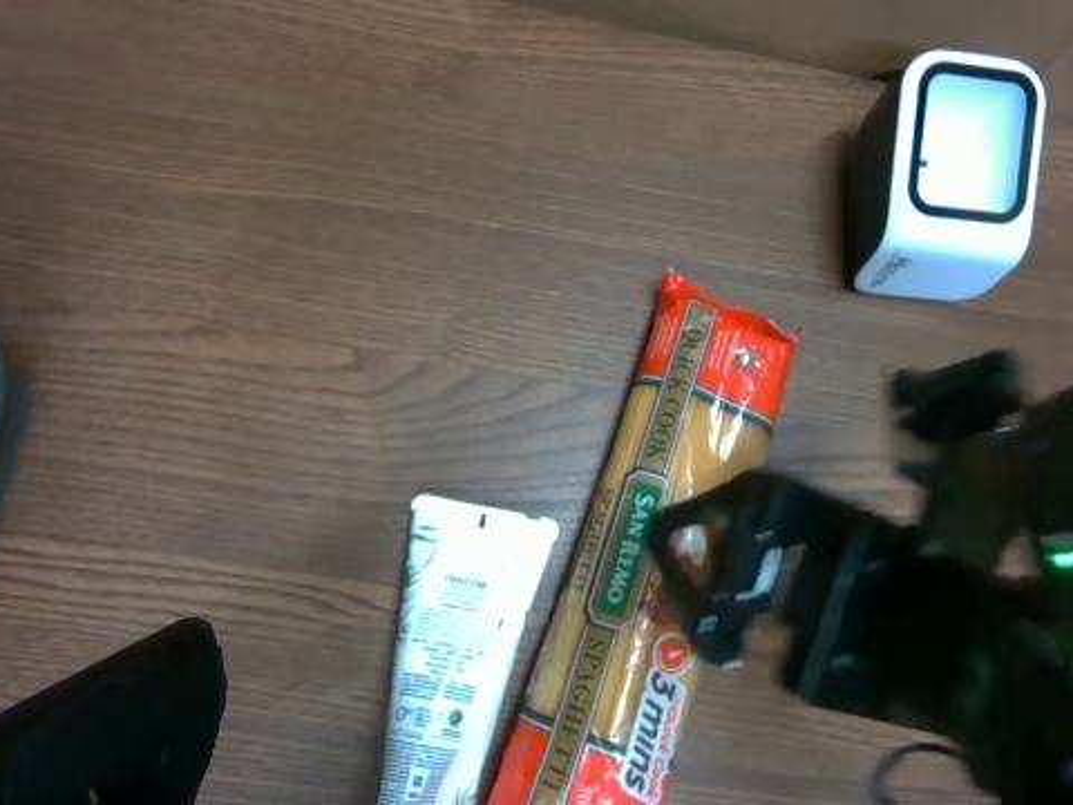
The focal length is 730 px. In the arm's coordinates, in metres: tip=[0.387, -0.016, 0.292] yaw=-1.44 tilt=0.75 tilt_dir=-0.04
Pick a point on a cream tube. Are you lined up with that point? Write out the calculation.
Cream tube: pixel (479, 548)
Where the gripper would land if it went straight down: (500, 623)
Gap right in the picture ≈ -0.011 m
Gap up in the picture ≈ 0.036 m
Picture right, in the arm's axes = (cos(yaw), sin(yaw)) = (cos(-1.44), sin(-1.44)) = (0.130, -0.991)
Picture up, in the arm's axes = (-sin(yaw), cos(yaw)) = (0.991, 0.130)
Move = gap right × picture right + gap up × picture up = -0.011 × (0.130, -0.991) + 0.036 × (0.991, 0.130) = (0.034, 0.016) m
Target = tip + move = (0.387, -0.016) + (0.034, 0.016) = (0.421, 0.000) m
Distance to move = √(0.034² + 0.016²) = 0.038 m
Lined up (within 0.02 m)? 0.038 ≥ 0.02, so no
